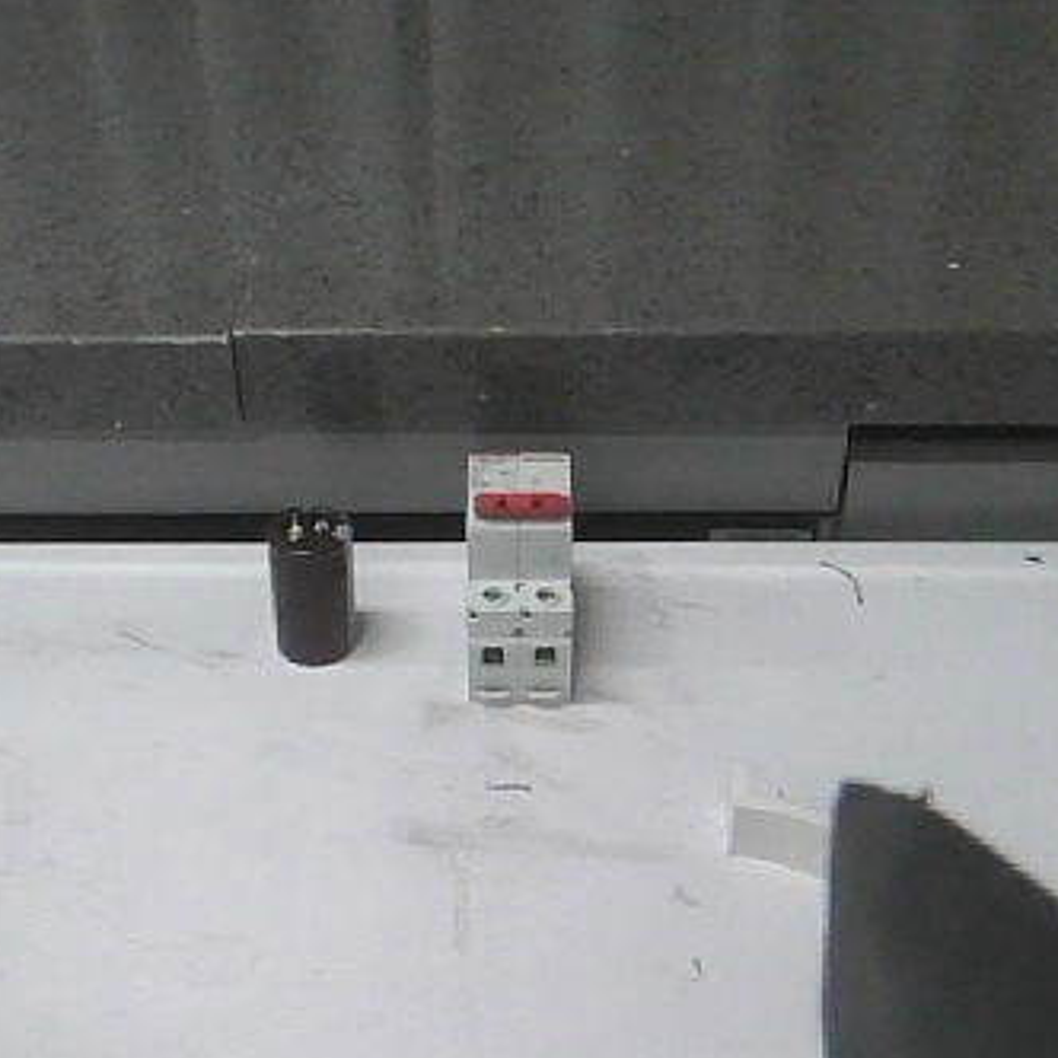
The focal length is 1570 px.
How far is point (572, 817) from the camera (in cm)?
49.6
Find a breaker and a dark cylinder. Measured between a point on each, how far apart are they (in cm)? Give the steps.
Breaker: at (521, 492), depth ≈ 52.1 cm
Dark cylinder: at (307, 533), depth ≈ 54.2 cm
Gap across the image ≈ 7.3 cm
Depth gap = 54.2 - 52.1 = 2.1 cm
Straight-line distance = √(gap across the image² + depth gap²) = √(7.3² + 2.1²) = 7.6 cm
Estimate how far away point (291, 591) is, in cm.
54.9
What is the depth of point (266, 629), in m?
0.582
